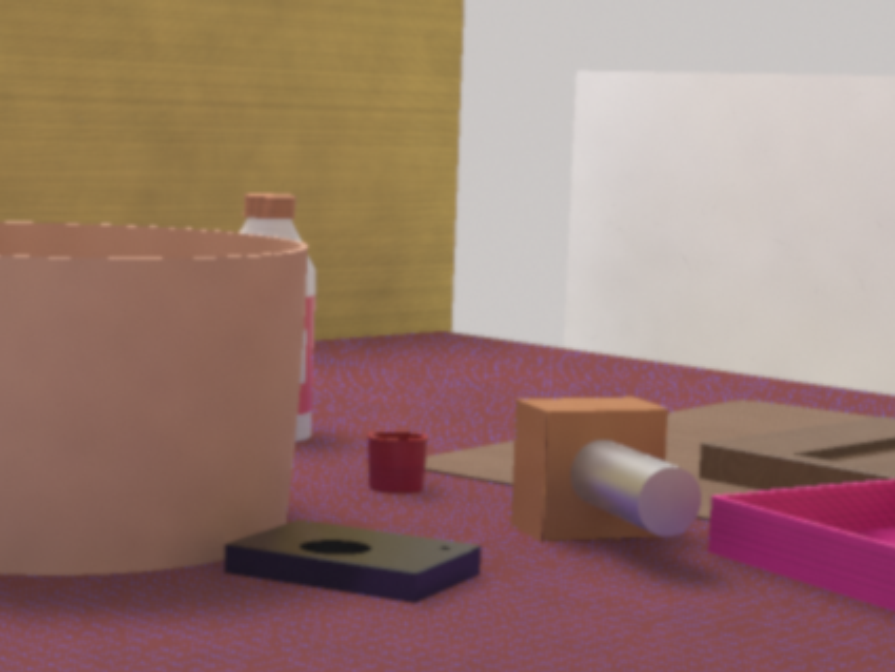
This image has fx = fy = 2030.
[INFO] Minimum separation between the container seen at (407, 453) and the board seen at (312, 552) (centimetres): 13.8 cm
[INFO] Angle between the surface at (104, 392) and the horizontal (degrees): 87°
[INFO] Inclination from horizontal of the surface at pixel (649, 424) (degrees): 90°
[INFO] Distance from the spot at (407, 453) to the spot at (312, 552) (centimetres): 18.0 cm
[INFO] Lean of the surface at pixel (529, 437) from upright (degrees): 0°
